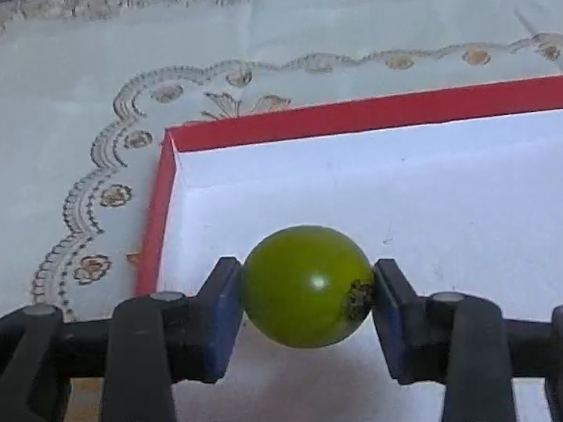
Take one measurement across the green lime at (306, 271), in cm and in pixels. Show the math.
Physical span ≈ 3.0 cm
Opposite edges: (306, 225), (306, 347)
Apparent span = 347 - 225 = 122 px
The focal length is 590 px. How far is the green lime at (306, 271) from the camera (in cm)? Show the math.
Depth = focal length × physical span / apparent span = 590 × 3.0 / 122 = 14.5 cm
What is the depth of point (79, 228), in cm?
26.9
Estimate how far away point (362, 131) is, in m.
0.28
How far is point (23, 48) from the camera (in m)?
0.47
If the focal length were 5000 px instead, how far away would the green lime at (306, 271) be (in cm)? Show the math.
Depth = focal length × physical span / apparent span = 5000 × 3.0 / 122 = 123.0 cm
